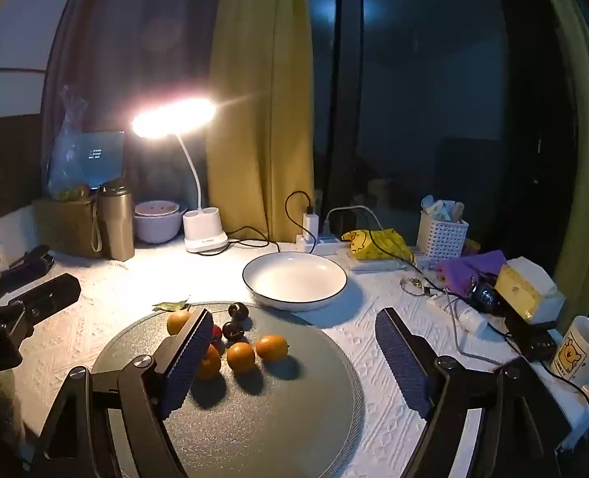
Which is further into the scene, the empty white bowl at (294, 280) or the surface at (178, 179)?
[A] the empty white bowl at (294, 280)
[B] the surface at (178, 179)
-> [B] the surface at (178, 179)
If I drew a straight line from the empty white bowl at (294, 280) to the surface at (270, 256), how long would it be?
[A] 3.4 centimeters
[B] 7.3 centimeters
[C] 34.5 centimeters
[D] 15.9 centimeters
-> [B] 7.3 centimeters
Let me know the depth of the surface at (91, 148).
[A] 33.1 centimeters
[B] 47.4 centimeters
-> [B] 47.4 centimeters
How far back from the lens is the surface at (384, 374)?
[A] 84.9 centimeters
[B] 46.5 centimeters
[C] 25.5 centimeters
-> [C] 25.5 centimeters
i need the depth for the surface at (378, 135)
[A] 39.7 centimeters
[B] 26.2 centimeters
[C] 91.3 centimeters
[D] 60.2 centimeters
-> [D] 60.2 centimeters
